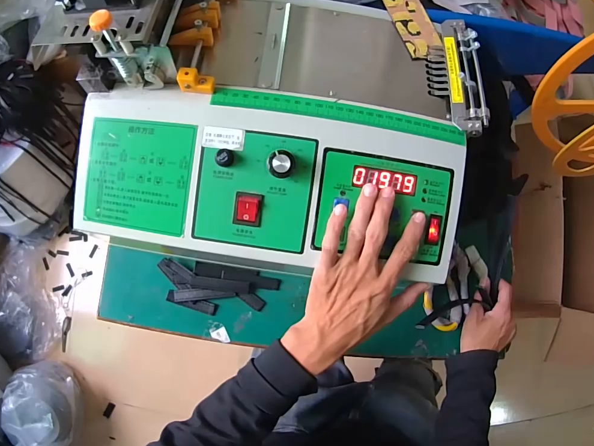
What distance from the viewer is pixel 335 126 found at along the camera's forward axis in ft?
1.119

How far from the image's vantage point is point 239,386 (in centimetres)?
34.1

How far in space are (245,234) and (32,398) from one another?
95.3 centimetres

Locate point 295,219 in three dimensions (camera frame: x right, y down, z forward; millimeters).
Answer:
(-2, -3, 350)

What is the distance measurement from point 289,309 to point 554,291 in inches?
25.79

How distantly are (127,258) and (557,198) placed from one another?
92.8cm

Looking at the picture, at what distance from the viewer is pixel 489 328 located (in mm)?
423

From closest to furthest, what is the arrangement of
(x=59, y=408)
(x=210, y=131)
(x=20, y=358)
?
(x=210, y=131), (x=59, y=408), (x=20, y=358)

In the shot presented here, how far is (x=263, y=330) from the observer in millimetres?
464

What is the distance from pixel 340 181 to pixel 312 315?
13.0 cm

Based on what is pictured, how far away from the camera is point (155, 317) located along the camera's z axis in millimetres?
453

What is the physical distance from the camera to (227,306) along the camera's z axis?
463mm

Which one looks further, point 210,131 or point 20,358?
point 20,358

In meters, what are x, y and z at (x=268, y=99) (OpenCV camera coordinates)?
(-0.025, -0.118, 0.340)

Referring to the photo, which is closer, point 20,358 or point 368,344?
point 368,344

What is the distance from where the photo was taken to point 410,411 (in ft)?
1.794

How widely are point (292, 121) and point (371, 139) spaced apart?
7.7cm

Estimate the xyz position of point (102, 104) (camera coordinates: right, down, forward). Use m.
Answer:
(-0.198, -0.124, 0.331)

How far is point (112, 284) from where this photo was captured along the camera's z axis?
0.457 m

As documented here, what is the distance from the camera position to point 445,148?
1.132ft

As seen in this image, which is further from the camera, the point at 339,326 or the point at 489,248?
the point at 489,248

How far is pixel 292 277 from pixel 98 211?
0.254 m

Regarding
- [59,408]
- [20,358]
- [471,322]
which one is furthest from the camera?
[20,358]
